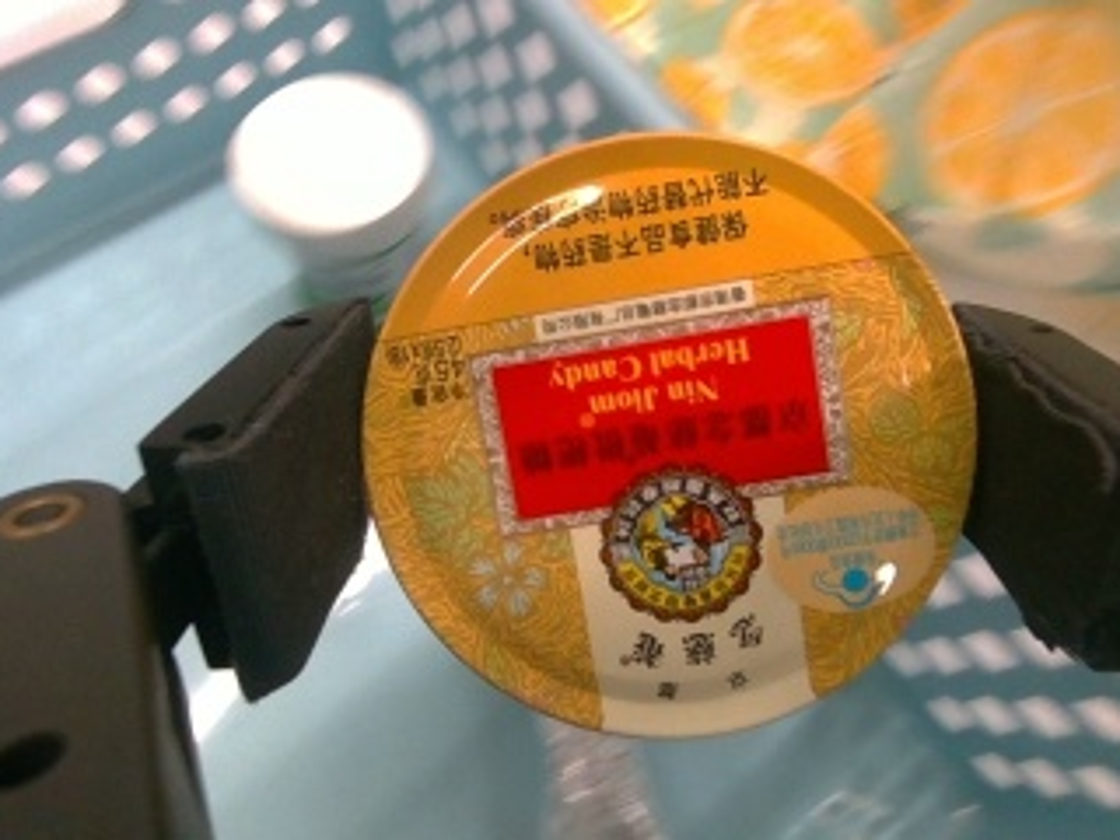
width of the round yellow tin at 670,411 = 6.4 centimeters
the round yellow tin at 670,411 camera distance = 7.6 centimeters
